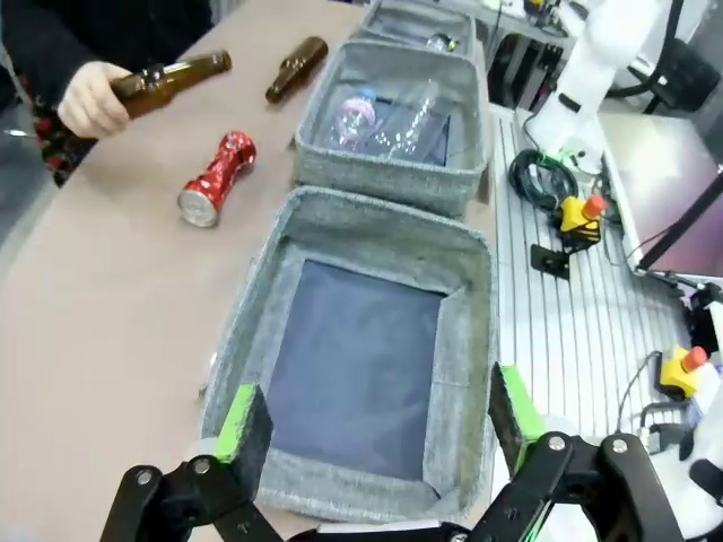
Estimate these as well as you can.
Checking: how far is the table seen at (102, 338) from my camera right now (cm)? Reply in plain English. -> I'd say 36.2cm.
depth from camera for the point at (144, 436)
(in cm) Reply in plain English. -> Roughly 32.4cm from the viewpoint.
please estimate depth for the red can seen at (218, 178)
(in cm) Reply in plain English. -> Close to 44.1cm.
